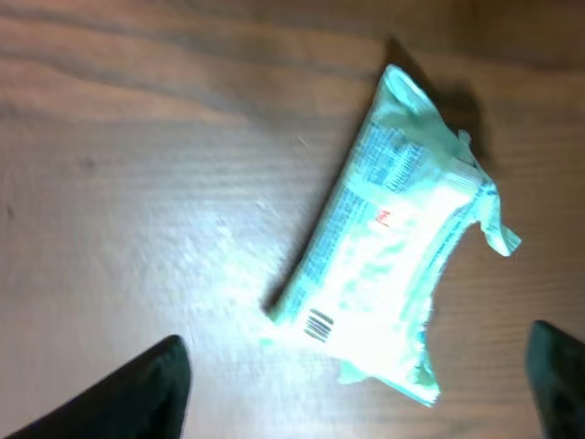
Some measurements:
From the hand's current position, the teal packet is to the right.
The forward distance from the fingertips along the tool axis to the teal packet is 6.1 centimetres.
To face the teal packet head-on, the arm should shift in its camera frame up.
